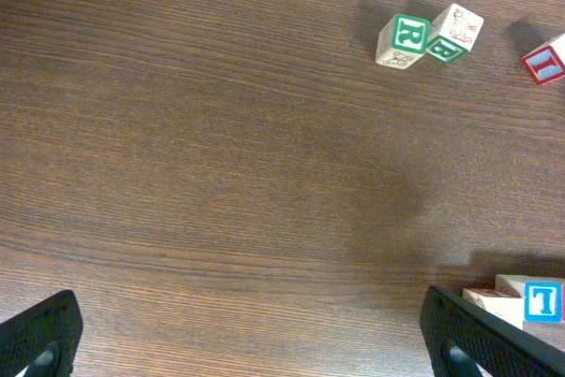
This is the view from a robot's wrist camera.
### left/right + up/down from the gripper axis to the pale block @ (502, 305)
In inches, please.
The sideways and vertical offset from the gripper's axis to the pale block @ (502, 305) is 7.7 inches to the right and 5.2 inches down.

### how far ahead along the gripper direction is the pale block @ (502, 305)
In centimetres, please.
Around 13.2 centimetres to go.

